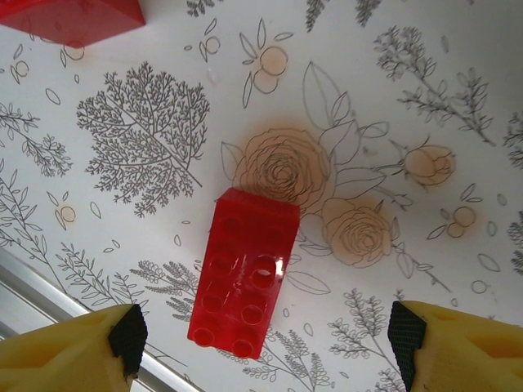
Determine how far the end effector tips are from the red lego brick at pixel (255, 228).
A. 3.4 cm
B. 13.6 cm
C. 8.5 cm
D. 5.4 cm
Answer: A
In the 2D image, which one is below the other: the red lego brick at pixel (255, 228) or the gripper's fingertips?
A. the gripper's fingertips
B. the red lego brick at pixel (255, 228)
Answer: A
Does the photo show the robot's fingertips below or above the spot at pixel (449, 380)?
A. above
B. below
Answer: A
